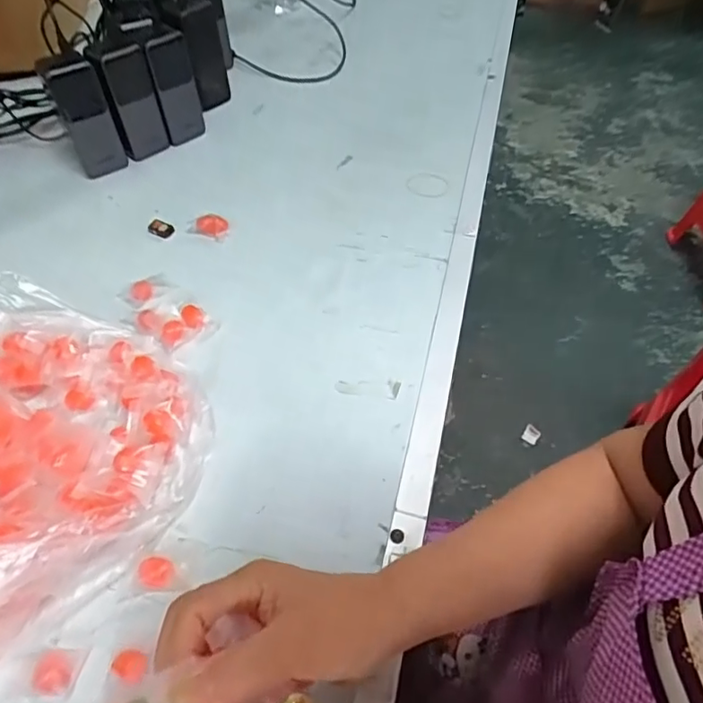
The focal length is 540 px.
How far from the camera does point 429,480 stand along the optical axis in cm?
42.0

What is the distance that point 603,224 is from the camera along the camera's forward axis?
1773 mm

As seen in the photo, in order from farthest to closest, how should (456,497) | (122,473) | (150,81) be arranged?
(456,497), (150,81), (122,473)

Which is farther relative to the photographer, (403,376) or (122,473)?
(403,376)

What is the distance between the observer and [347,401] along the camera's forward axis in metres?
0.474

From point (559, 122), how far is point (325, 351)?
2.423 m

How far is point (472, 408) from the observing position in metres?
1.249

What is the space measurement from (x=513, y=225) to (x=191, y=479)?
162.0 centimetres

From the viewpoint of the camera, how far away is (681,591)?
0.763 feet

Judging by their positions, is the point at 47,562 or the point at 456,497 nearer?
the point at 47,562

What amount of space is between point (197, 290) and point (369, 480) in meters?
0.268

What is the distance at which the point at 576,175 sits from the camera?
6.666ft

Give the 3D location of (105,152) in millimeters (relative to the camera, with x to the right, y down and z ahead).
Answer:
(-310, -250, 686)

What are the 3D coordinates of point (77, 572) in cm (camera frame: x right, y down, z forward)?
(-17.6, 14.2, 35.0)

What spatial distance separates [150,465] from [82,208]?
405 mm

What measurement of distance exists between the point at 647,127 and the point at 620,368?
60.27 inches

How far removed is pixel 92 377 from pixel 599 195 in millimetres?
1915

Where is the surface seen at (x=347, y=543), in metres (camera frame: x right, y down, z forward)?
(-0.003, 0.138, 0.391)

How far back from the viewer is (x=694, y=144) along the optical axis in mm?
2134

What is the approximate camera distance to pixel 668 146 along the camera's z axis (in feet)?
7.103

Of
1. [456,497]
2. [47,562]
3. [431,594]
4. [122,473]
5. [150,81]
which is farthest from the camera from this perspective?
[456,497]

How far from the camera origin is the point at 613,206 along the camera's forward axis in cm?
186.5
